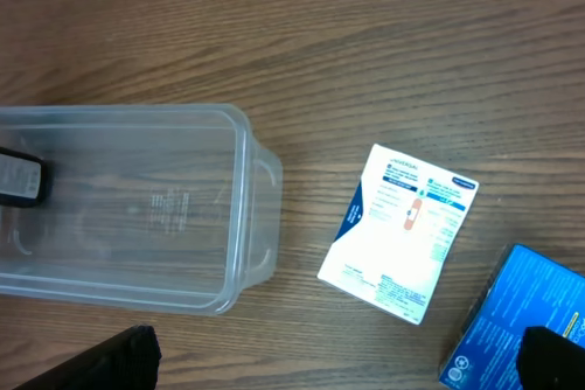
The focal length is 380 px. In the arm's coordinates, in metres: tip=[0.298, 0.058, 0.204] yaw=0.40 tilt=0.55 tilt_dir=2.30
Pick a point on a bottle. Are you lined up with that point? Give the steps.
Bottle: pixel (5, 174)
Spot straight below the gripper: (382, 279)
Offset right in the picture: about -0.342 m
Offset up in the picture: about 0.085 m
Picture right, in the arm's axes = (cos(yaw), sin(yaw)) = (cos(0.40), sin(0.40)) = (0.921, 0.389)
Picture up, in the arm's axes = (-sin(yaw), cos(yaw)) = (-0.389, 0.921)
Move = offset right * picture right + offset up * picture up = -0.342 * (0.921, 0.389) + 0.085 * (-0.389, 0.921) = (-0.348, -0.055) m
Goal = tip + move = (0.298, 0.058) + (-0.348, -0.055) = (-0.050, 0.003) m
Distance to move = sqrt((-0.348)^2 + (-0.055)^2) = 0.352 m
Lined up (within 0.02 m)? 0.352 >= 0.02, so no
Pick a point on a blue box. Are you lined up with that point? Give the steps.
Blue box: pixel (540, 293)
Spot straight below the gripper: (382, 279)
Offset right in the picture: about 0.105 m
Offset up in the picture: about -0.009 m
Picture right, in the arm's axes = (cos(yaw), sin(yaw)) = (cos(0.40), sin(0.40)) = (0.921, 0.389)
Picture up, in the arm's axes = (-sin(yaw), cos(yaw)) = (-0.389, 0.921)
Move = offset right * picture right + offset up * picture up = 0.105 * (0.921, 0.389) + (-0.009) * (-0.389, 0.921) = (0.100, 0.033) m
Goal = tip + move = (0.298, 0.058) + (0.100, 0.033) = (0.398, 0.091) m
Distance to move = sqrt(0.100^2 + 0.033^2) = 0.105 m
Lined up (within 0.02 m)? 0.105 >= 0.02, so no
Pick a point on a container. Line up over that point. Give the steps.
Container: pixel (151, 234)
Spot straight below the gripper: (382, 279)
Offset right in the picture: about -0.218 m
Offset up in the picture: about 0.031 m
Picture right, in the arm's axes = (cos(yaw), sin(yaw)) = (cos(0.40), sin(0.40)) = (0.921, 0.389)
Picture up, in the arm's axes = (-sin(yaw), cos(yaw)) = (-0.389, 0.921)
Move = offset right * picture right + offset up * picture up = -0.218 * (0.921, 0.389) + 0.031 * (-0.389, 0.921) = (-0.213, -0.056) m
Goal = tip + move = (0.298, 0.058) + (-0.213, -0.056) = (0.085, 0.002) m
Distance to move = sqrt((-0.213)^2 + (-0.056)^2) = 0.220 m
Lined up before moving (within 0.02 m)? 0.220 >= 0.02, so no
